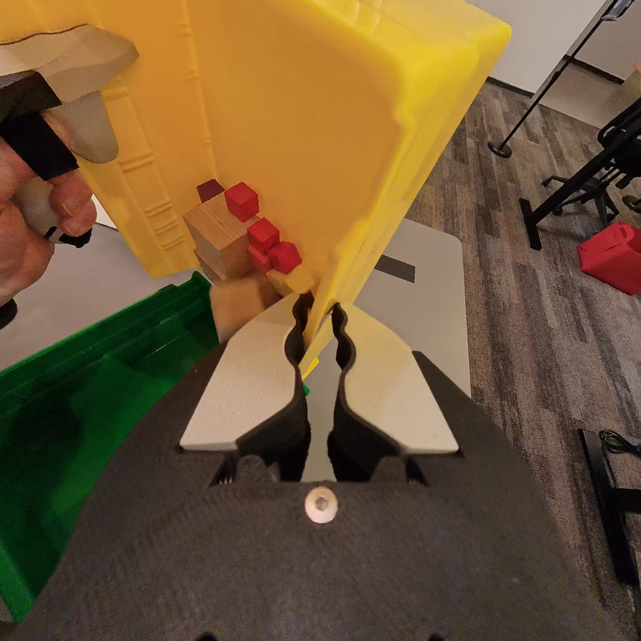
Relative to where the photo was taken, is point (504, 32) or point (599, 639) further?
point (504, 32)

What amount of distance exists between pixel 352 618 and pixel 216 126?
0.260 meters

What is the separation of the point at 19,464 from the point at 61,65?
38.4 centimetres

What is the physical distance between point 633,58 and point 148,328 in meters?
7.771

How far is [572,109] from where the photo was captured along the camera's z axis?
144.56 inches

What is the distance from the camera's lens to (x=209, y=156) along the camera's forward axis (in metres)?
0.226

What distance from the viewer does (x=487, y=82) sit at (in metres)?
3.419

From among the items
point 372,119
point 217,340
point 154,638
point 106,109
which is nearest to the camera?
point 154,638

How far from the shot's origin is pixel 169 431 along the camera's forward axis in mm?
65

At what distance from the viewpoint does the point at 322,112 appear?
0.136m

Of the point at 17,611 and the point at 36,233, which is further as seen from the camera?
the point at 17,611

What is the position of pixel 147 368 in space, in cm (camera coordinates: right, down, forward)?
(-23.8, 6.6, 37.0)

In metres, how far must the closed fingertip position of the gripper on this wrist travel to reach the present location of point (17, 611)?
0.363

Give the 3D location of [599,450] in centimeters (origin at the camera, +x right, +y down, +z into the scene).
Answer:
(129.1, 60.4, 124.5)

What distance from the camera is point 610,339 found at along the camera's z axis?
1.678 m

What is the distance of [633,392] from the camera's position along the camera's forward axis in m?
1.513

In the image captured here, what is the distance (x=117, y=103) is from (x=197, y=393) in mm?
209

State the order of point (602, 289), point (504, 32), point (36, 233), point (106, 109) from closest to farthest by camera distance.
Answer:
point (504, 32), point (106, 109), point (36, 233), point (602, 289)

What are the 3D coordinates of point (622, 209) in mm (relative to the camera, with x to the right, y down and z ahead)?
(2919, -1072, 2596)

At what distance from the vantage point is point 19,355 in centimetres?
34.6

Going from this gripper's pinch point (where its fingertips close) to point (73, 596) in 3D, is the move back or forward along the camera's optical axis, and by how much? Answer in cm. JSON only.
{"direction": "back", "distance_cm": 10.2}

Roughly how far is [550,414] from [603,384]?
48.1cm

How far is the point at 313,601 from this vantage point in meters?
0.039

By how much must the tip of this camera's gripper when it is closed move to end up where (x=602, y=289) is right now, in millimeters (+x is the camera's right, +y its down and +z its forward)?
(1995, -209, 1760)

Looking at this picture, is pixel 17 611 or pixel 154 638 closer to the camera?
pixel 154 638

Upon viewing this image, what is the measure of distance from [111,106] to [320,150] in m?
0.140

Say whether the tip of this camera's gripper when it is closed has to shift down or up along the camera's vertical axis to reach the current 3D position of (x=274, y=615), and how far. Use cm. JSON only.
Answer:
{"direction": "down", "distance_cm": 5.1}
